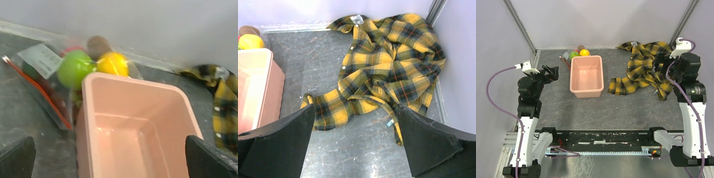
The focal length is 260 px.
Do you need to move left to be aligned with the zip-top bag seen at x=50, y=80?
Yes.
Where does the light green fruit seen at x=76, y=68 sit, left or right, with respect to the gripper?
Left.
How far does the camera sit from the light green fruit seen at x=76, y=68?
47 cm.
